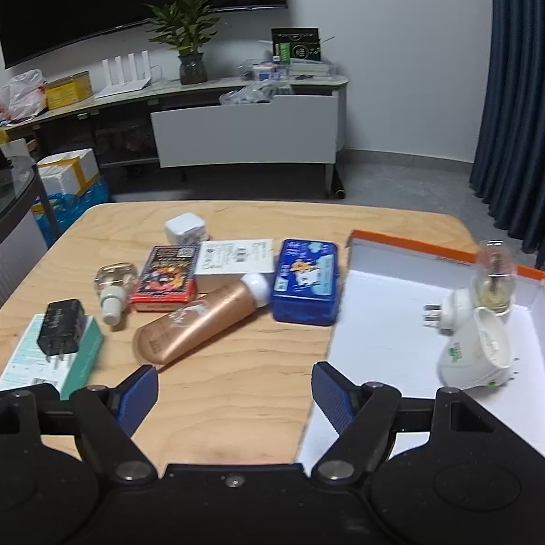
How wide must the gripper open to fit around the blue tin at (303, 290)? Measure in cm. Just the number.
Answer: 5.6
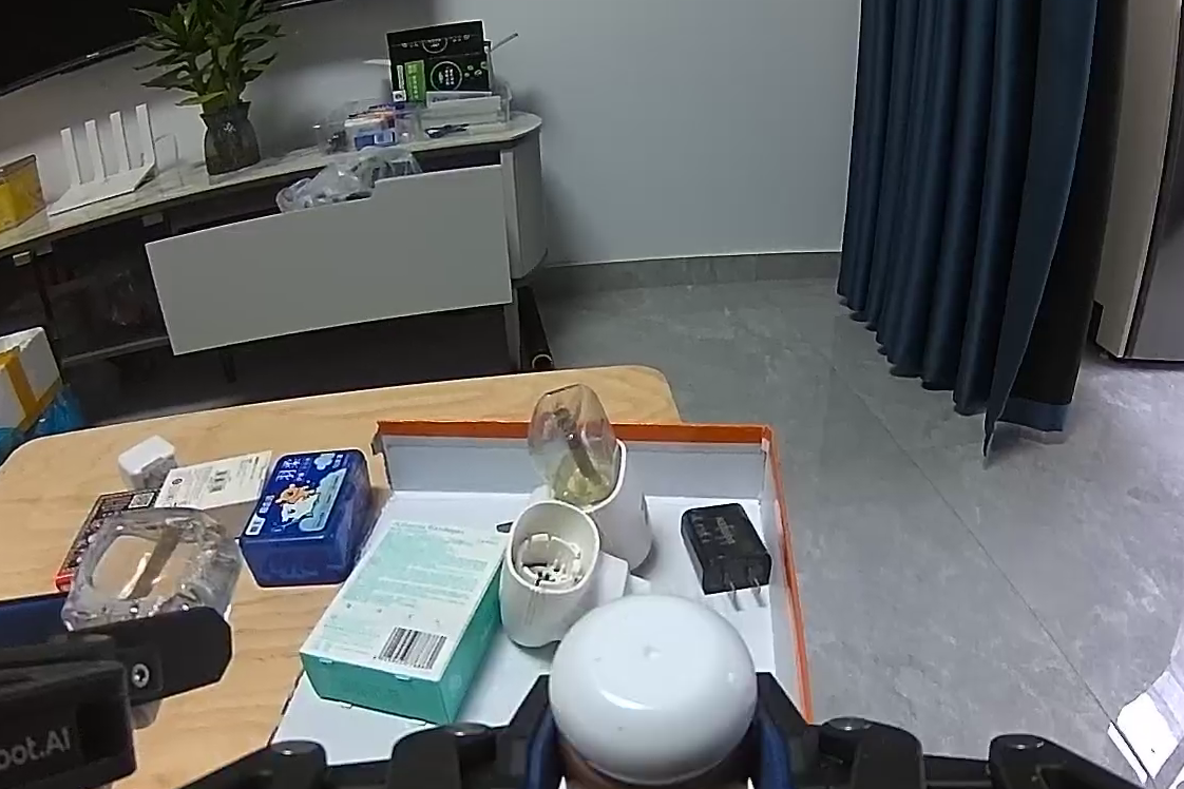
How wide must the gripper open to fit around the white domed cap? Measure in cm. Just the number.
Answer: 2.9
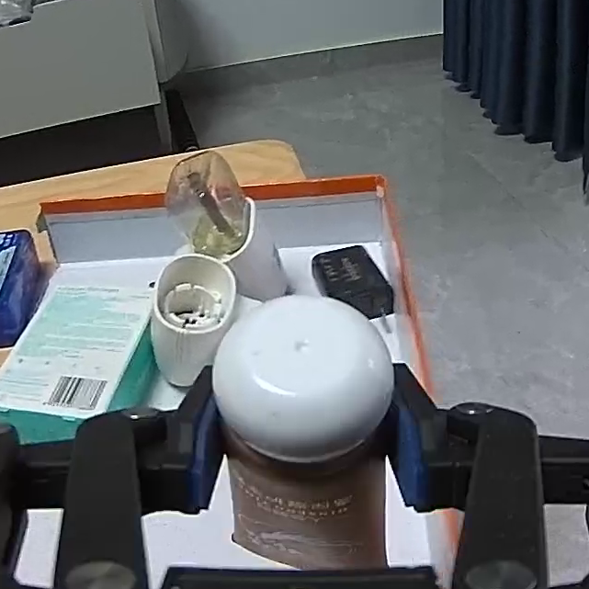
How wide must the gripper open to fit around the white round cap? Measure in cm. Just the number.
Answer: 2.9
